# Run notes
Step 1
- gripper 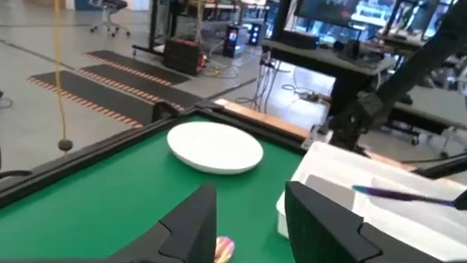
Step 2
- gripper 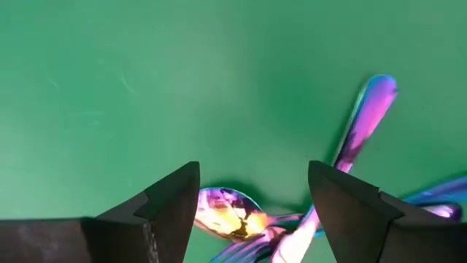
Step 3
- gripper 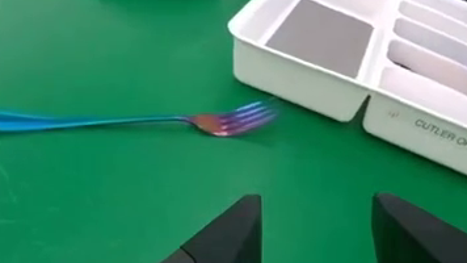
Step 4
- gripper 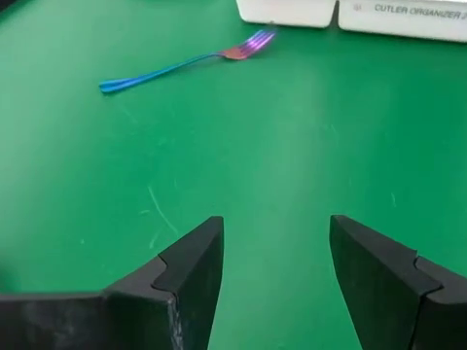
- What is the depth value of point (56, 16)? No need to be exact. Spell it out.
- four hundred forty-seven millimetres
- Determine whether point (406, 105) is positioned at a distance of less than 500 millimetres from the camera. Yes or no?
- yes
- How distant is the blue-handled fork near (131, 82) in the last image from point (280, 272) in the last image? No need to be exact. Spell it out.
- two hundred fifty-eight millimetres
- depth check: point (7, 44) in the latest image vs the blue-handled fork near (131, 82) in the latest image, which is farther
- point (7, 44) in the latest image
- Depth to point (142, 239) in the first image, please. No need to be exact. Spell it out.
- sixty-five millimetres
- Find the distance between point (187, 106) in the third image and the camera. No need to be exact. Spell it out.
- three hundred thirty-seven millimetres
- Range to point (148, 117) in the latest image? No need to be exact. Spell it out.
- three hundred sixteen millimetres
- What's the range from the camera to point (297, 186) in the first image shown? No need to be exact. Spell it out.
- one hundred three millimetres
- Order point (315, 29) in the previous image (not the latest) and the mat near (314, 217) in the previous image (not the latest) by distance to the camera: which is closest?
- the mat near (314, 217) in the previous image (not the latest)
